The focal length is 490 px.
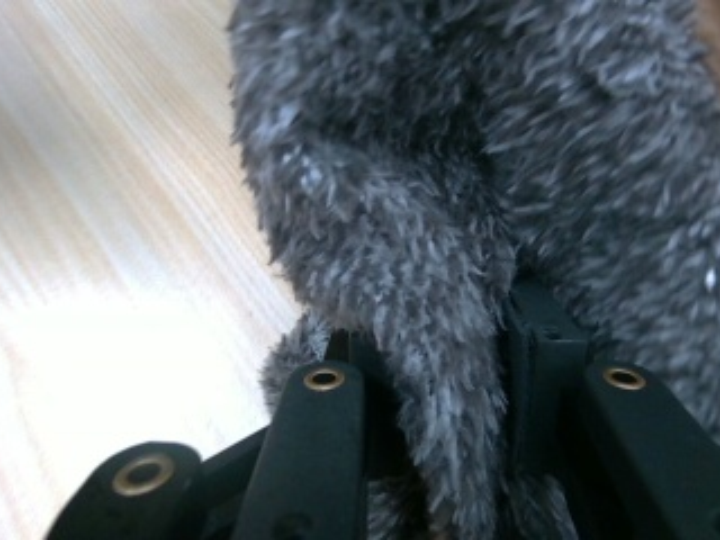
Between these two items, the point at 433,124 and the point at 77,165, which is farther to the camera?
the point at 77,165

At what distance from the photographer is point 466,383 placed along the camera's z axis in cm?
7.7

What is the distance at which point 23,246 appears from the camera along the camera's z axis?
0.587ft

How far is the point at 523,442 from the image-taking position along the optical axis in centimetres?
7.8

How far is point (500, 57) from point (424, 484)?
7.6 centimetres

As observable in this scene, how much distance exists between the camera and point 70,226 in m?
0.180

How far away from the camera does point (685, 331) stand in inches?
3.50

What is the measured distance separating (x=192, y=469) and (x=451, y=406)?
0.037 meters

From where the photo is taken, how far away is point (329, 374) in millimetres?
77

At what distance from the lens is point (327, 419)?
6.6 cm

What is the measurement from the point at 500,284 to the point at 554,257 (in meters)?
0.018

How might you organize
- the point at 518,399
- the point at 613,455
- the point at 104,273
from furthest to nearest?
the point at 104,273 → the point at 518,399 → the point at 613,455

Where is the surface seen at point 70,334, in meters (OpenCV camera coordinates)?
(-0.093, 0.021, 0.166)

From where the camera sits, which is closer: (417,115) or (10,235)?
(417,115)

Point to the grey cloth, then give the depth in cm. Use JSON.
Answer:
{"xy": [491, 169], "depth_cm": 9.6}

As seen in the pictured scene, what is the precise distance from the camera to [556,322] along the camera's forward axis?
0.259 ft

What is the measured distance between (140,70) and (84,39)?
0.031 metres

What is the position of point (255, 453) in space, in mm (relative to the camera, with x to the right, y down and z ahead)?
(-15, 27, 73)
